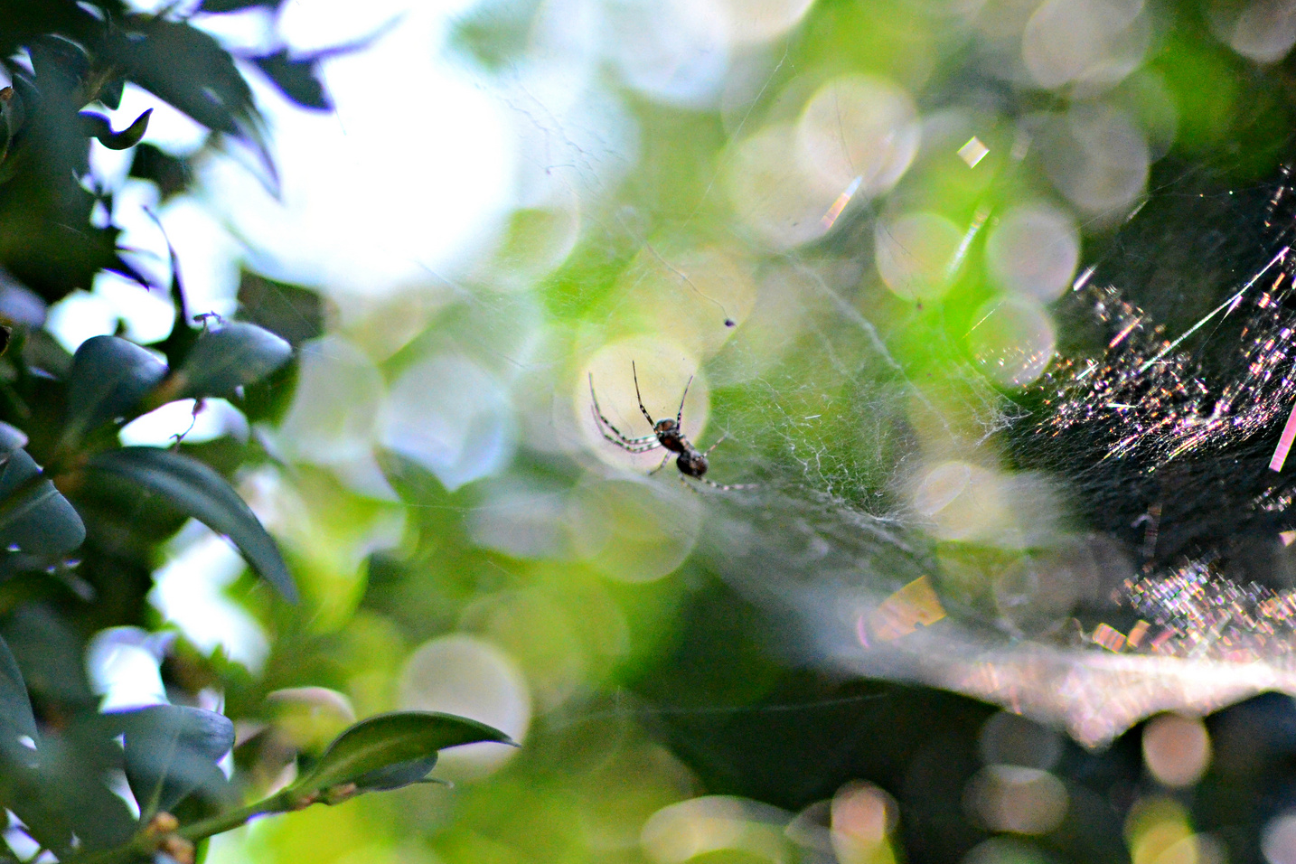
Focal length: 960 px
distance from the out-of-focus leaf @ (392, 745) to the stem @ (240, 815) is roughly 16mm
From where the picture was taken, the stem @ (240, 815) is about 93mm away.
The distance between the lens and the out-of-focus leaf @ (392, 745) is 93mm.
The depth of the spot at (90, 365) is 91mm.
The spot at (52, 272) and the spot at (131, 380) are 27mm apart.
